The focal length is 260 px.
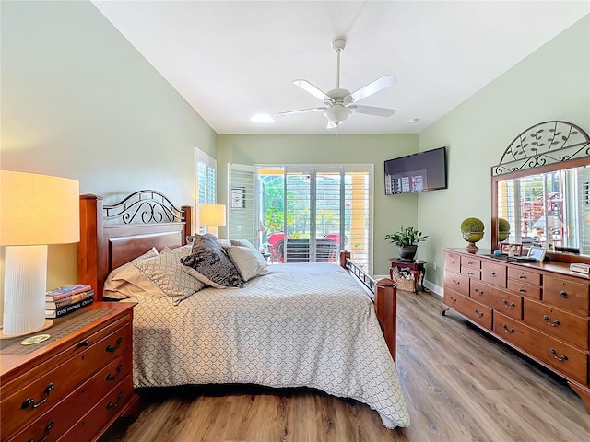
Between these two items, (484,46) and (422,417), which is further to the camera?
(484,46)

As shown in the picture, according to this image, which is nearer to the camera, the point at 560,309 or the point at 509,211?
the point at 560,309

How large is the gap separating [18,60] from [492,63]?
3.86 metres

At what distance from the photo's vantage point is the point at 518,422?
1639 millimetres

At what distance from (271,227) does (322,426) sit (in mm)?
3565

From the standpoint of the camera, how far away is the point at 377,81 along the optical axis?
2109mm

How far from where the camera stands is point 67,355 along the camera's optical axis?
1.13m

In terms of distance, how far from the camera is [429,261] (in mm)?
4602

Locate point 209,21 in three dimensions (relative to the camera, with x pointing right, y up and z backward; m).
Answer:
(-0.68, 1.59, -2.08)

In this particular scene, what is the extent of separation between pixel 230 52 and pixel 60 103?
4.77ft

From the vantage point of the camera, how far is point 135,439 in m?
1.51

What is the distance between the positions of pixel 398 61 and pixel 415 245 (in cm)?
288

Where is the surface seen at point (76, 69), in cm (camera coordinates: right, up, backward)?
(-149, 104, -178)

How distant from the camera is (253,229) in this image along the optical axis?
4.86 m

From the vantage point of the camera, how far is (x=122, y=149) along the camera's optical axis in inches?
88.0

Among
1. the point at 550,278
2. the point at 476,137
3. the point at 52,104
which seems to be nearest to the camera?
the point at 52,104

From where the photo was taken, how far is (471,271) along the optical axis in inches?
110

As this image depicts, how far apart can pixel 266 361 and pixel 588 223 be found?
2.70 meters

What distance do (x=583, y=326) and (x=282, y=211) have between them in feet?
12.9

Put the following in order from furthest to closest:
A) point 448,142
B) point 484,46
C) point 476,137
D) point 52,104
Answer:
point 448,142 > point 476,137 > point 484,46 > point 52,104

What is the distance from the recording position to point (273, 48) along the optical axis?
2.39 meters

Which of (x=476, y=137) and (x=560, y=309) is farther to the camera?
(x=476, y=137)

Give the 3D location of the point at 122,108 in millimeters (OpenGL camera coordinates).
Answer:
(-1486, 971, -2236)
